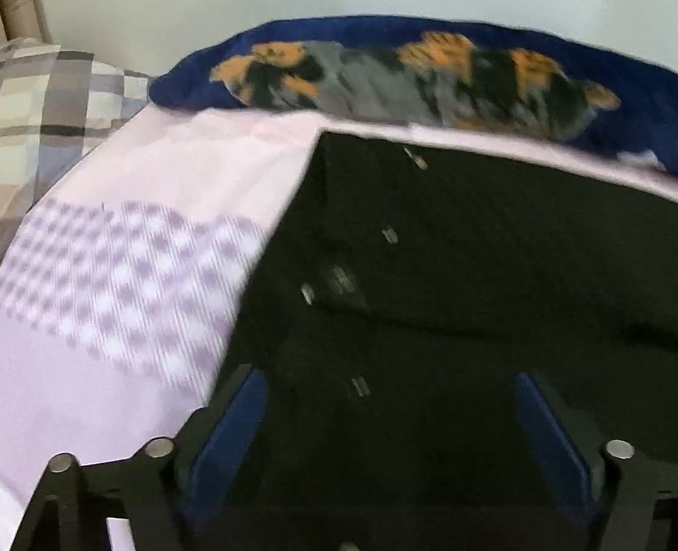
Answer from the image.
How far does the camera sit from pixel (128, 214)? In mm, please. ~293 mm
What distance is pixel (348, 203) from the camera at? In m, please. ~0.281 m
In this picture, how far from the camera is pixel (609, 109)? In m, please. ~0.296 m
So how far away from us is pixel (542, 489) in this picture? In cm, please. ~15.8 cm
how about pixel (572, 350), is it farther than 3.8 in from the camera Yes
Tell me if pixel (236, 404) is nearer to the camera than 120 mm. Yes
